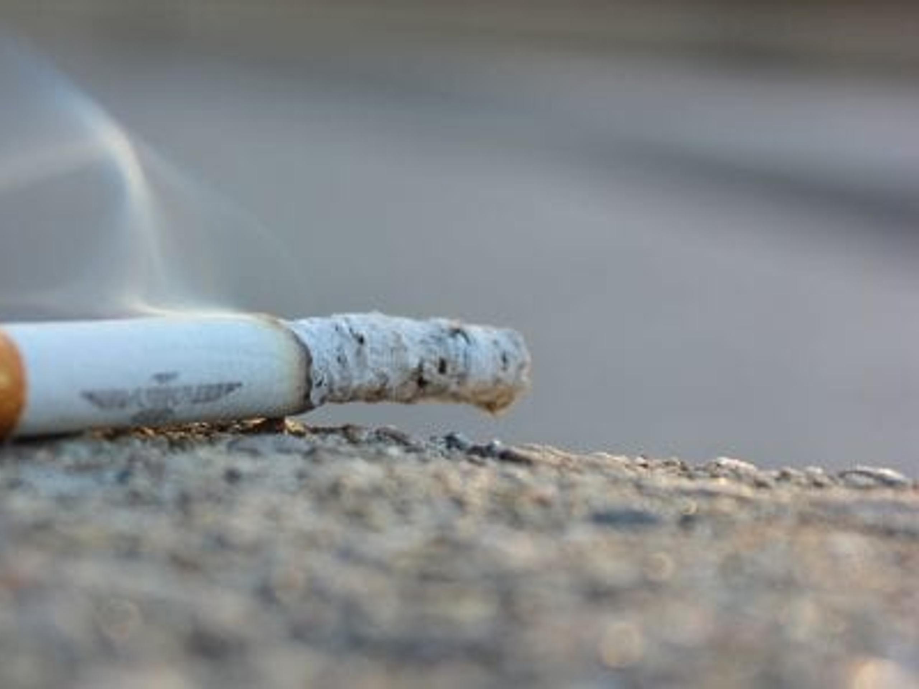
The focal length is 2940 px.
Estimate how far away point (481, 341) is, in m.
0.231
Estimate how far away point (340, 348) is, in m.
0.221
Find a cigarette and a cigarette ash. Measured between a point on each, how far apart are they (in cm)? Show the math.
Cigarette: at (44, 375), depth ≈ 20.0 cm
Cigarette ash: at (412, 360), depth ≈ 22.5 cm
Difference across the image ≈ 2.7 cm
Depth difference = 22.5 - 20.0 = 2.5 cm
Total distance = √(difference across the image² + depth difference²) = √(2.7² + 2.5²) = 3.7 cm
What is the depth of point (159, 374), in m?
0.208
